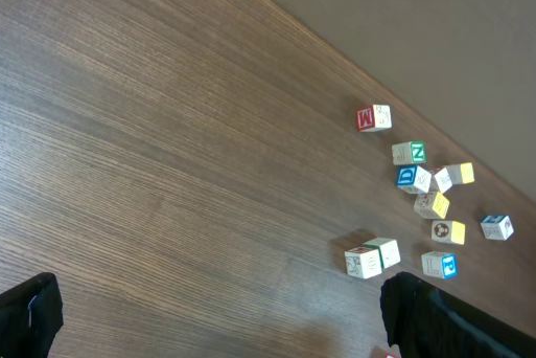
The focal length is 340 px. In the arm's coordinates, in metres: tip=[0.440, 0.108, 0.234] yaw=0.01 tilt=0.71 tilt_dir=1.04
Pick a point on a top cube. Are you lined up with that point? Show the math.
Top cube: at (374, 116)
Going straight down, the gripper lands at: (119, 237)
Error right in the image ≈ 0.308 m
Error up in the image ≈ 0.150 m
Image right, in the arm's axes = (cos(yaw), sin(yaw)) = (cos(0.01), sin(0.01)) = (1.000, 0.010)
Image up, in the arm's axes = (-sin(yaw), cos(yaw)) = (-0.010, 1.000)
Move = error right × image right + error up × image up = 0.308 × (1.000, 0.010) + 0.150 × (-0.010, 1.000) = (0.306, 0.153) m
New position = tip + move = (0.440, 0.108) + (0.306, 0.153) = (0.746, 0.261) m
Distance to move = √(0.306² + 0.153²) = 0.342 m
Lined up (within 0.02 m)? 0.342 ≥ 0.02, so no
